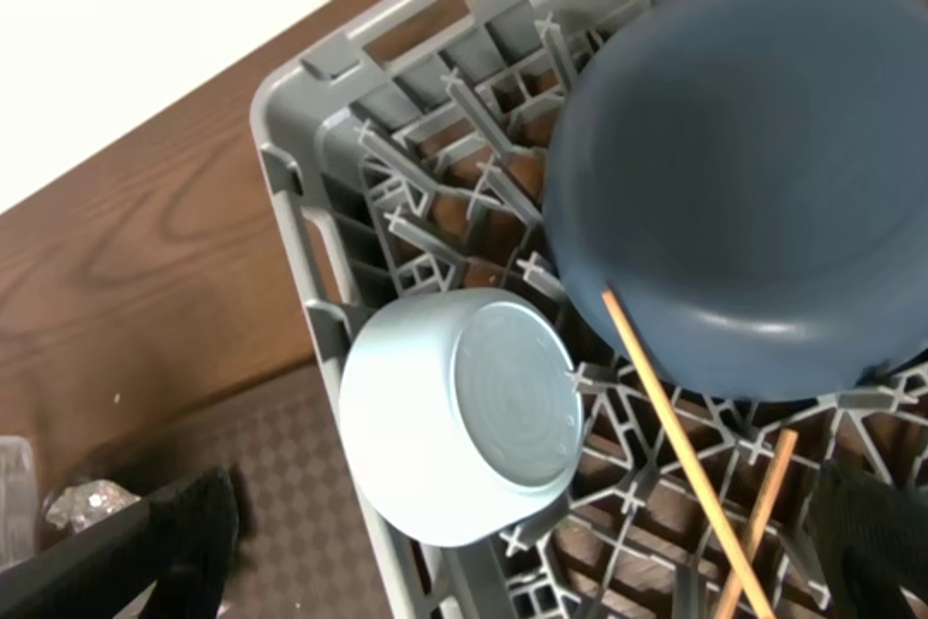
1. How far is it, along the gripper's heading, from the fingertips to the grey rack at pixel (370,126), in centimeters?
Roughly 23.5cm.
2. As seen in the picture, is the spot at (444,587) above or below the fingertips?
Below.
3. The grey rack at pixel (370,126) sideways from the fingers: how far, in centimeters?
Left by 8.5cm.
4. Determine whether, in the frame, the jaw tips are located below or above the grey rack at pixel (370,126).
Below.
